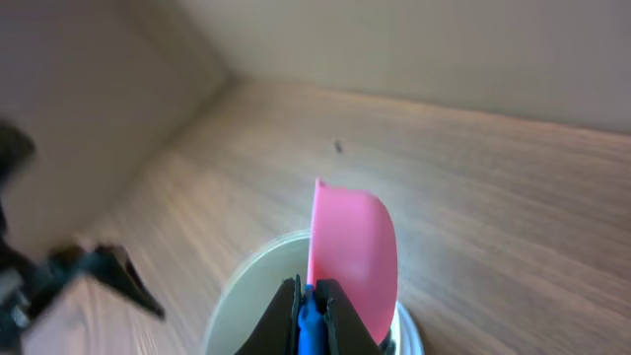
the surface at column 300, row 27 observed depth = 522 mm.
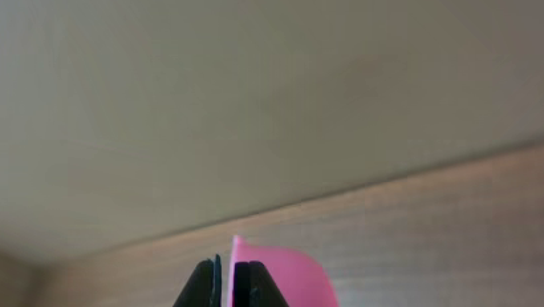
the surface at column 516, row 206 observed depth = 366 mm.
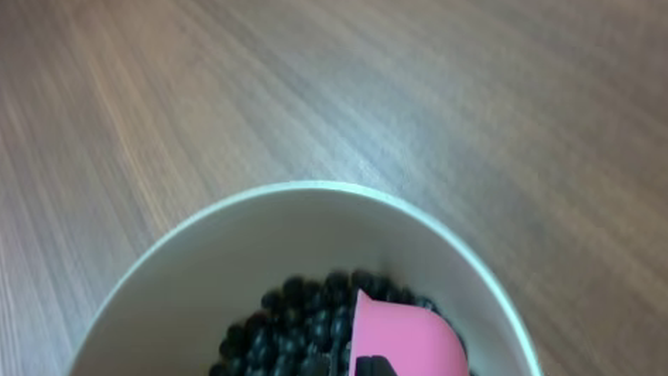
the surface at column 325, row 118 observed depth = 324 mm.
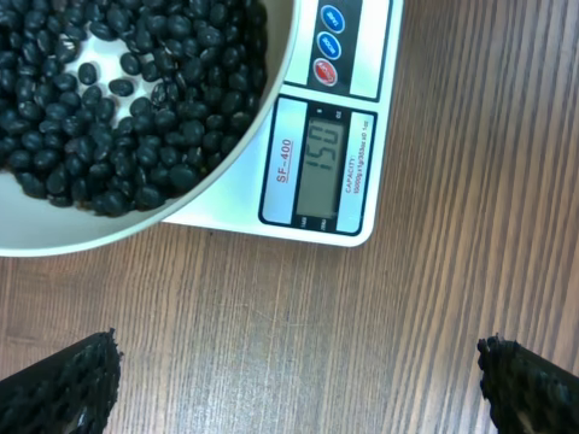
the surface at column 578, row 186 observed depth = 219 mm.
